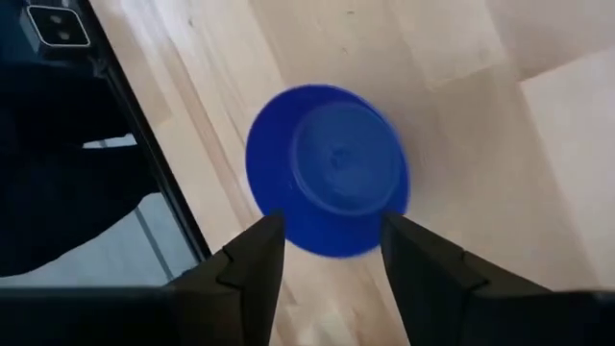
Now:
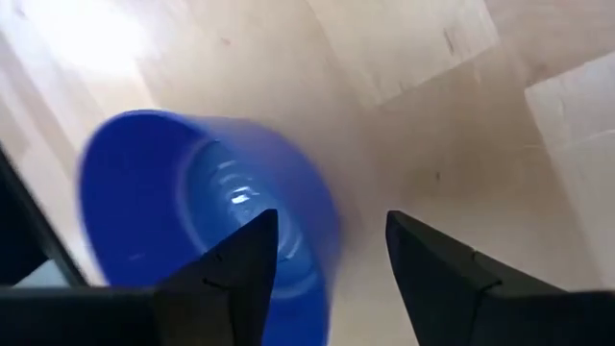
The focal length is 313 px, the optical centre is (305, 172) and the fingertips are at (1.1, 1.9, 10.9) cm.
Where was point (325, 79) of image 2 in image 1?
[405, 73]
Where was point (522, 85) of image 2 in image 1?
[517, 81]
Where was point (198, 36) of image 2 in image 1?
[325, 45]
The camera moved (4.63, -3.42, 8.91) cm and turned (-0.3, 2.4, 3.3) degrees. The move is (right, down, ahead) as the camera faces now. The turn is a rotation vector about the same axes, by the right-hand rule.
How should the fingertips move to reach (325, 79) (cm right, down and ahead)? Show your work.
Same point in image 1: (405, 73)
Lens distortion: small
Without the rotation = (405, 73) rotated by (0.3, -2.4, -3.3) degrees = (385, 67)
Parallax in x = 385 - 325 = 60 px
Pixels from centre = 385 - 305 = 80 px
Depth = (focal length * move right - pixels from centre * move ahead) / parallax = (313 * 4.63 - 80 * 8.91) / 60 = (1449.19 - 712.8) / 60 = 736.39 / 60 = 12.3 cm
Right of the camera = (x - centre x) * depth / focal length = (325 - 305) * 12.3 / 313 = 0.8 cm
Down from the camera = (y - centre y) * depth / focal length = (79 - 172) * 12.3 / 313 = -3.7 cm
Offset = (right, down, depth) - fingertips = (0.8, -3.7, 12.3) - (1.1, 1.9, 10.9) = (-0.3, -5.6, 1.4) cm
Between the fingers? no
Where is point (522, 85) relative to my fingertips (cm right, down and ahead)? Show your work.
Same point in image 1: (517, 81)
Lens distortion: small, but the parallax is too slight for a reliable depth
Depth: about 9.1 cm
Right of the camera: about 6.4 cm
Down from the camera: about -2.6 cm
Offset = (right, down, depth) - fingertips = (6.4, -2.6, 9.1) - (1.1, 1.9, 10.9) = (5.3, -4.5, -1.8) cm
Between the fingers? no
